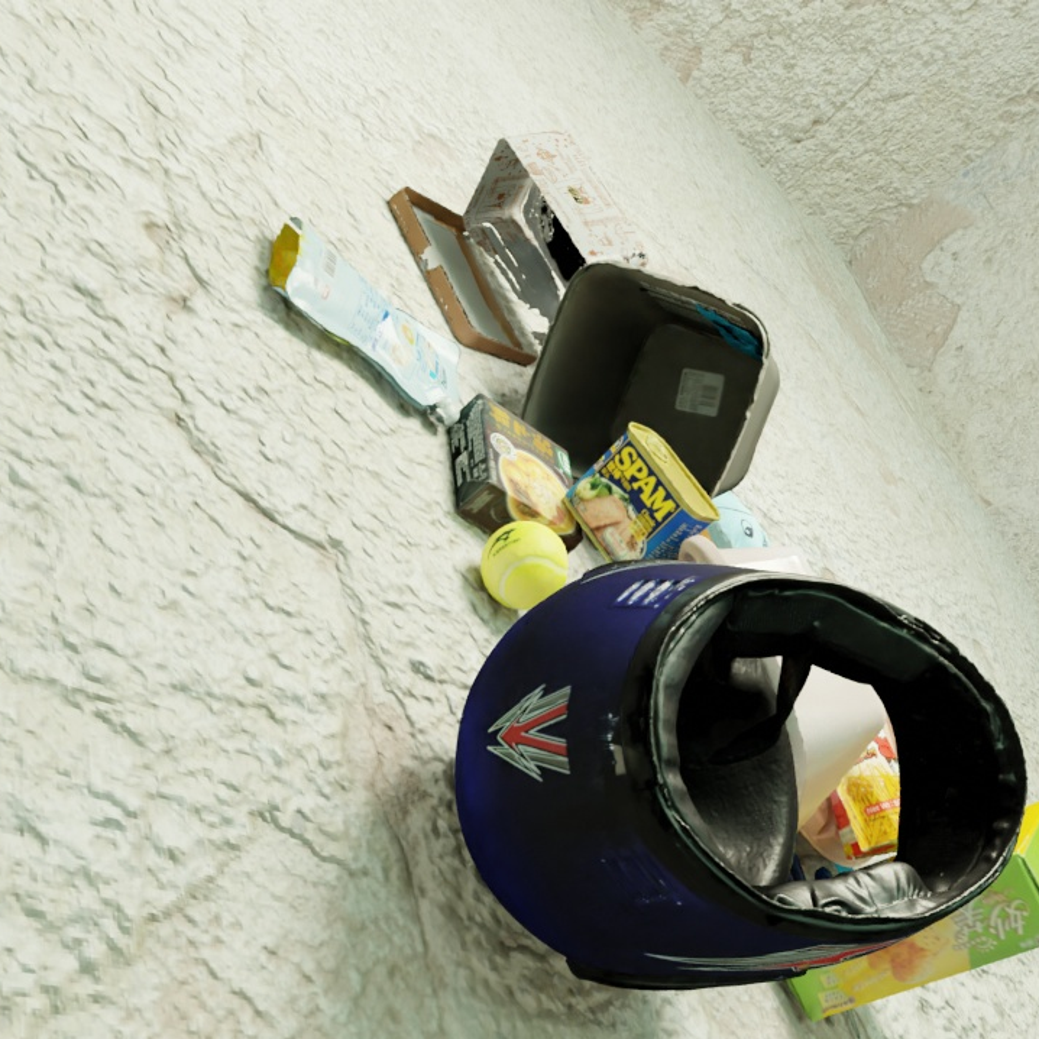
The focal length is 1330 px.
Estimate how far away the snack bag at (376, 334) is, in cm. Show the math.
Endpoints: (271, 246), (461, 405)
True size ≈ 19.5 cm
Size in the image = sqrt((461 - 271)^2 + (405 - 246)^2) = 248 px
Distance from the camera = focal length * true size / size in the image = 1330 * 19.5 / 248 = 104.6 cm
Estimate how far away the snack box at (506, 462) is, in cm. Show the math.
Endpoints: (485, 396), (486, 531)
True size ≈ 11.1 cm
Size in the image = sqrt((486 - 485)^2 + (531 - 396)^2) = 135 px
Distance from the camera = focal length * true size / size in the image = 1330 * 11.1 / 135 = 109.4 cm
